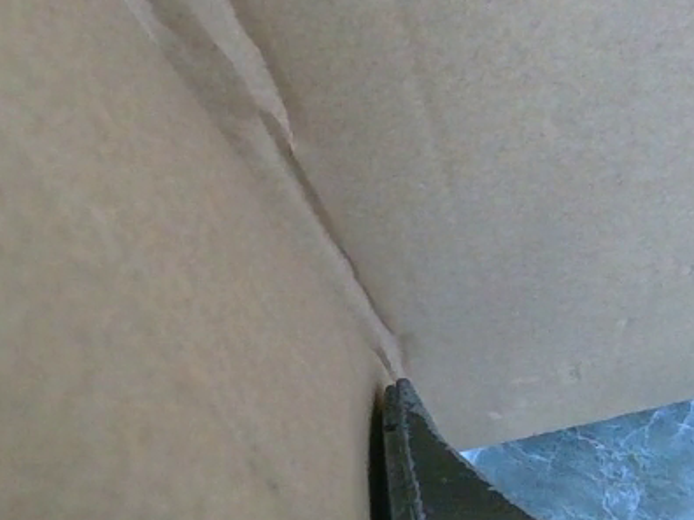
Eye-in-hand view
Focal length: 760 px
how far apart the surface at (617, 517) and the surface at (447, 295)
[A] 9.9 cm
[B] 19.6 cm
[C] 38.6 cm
A
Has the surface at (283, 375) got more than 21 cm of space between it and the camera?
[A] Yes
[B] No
B
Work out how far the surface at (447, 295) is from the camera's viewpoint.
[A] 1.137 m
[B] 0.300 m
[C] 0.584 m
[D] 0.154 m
D
